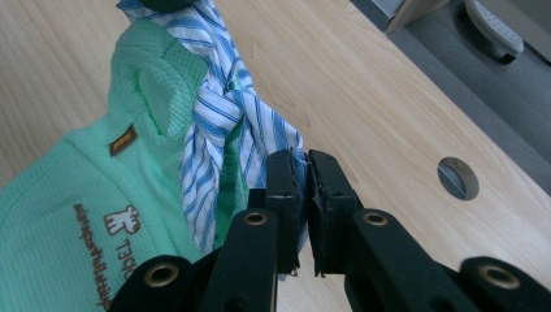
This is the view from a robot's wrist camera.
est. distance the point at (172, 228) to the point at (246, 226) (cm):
16
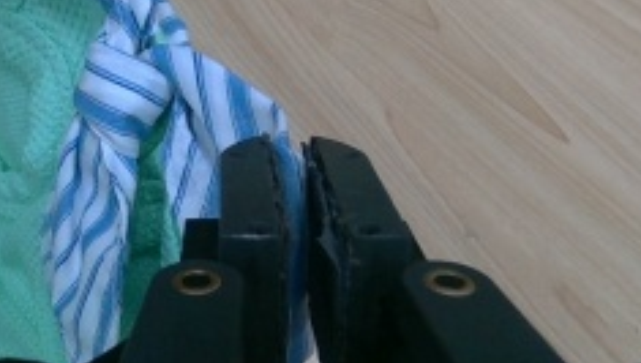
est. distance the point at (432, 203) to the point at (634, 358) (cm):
8
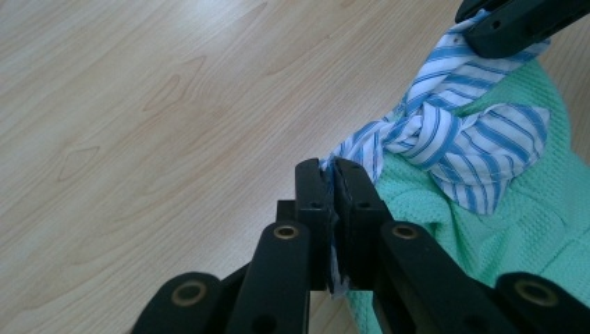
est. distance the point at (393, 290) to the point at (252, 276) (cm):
3
